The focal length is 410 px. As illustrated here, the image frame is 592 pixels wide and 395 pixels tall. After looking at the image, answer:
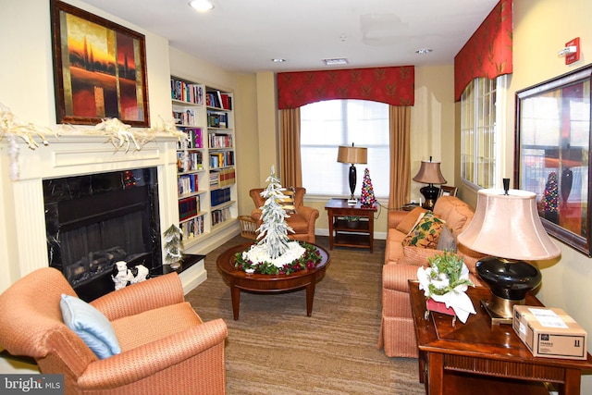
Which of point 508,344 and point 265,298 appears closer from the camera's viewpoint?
point 508,344

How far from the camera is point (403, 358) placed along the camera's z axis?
2.82 meters

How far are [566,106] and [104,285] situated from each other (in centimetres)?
356

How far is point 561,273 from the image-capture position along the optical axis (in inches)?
92.3

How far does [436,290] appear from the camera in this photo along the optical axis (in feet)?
6.64

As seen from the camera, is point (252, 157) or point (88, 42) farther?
point (252, 157)

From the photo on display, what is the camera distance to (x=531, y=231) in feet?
5.91

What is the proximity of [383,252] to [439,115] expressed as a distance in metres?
2.15

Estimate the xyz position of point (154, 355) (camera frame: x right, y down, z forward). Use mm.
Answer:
(-613, 687, 1779)

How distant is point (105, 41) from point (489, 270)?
10.9ft

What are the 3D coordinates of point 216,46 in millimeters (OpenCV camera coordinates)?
(-886, -1689, 4586)

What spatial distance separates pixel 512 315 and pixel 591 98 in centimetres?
108

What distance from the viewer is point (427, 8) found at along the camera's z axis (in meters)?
3.33

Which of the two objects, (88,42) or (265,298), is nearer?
(88,42)

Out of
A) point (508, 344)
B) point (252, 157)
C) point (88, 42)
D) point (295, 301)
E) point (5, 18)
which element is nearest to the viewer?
point (508, 344)

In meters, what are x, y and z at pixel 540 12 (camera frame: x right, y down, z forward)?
(1.52, -1.15, 2.55)

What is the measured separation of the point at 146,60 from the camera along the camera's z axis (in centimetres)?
392

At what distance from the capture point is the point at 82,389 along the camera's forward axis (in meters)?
1.65

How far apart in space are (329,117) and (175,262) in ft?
11.2

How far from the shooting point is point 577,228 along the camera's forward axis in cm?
207

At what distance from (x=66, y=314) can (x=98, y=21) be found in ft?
8.20

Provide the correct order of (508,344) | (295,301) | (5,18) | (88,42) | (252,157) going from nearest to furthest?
(508,344) < (5,18) < (88,42) < (295,301) < (252,157)

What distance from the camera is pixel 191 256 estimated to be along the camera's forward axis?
4316mm
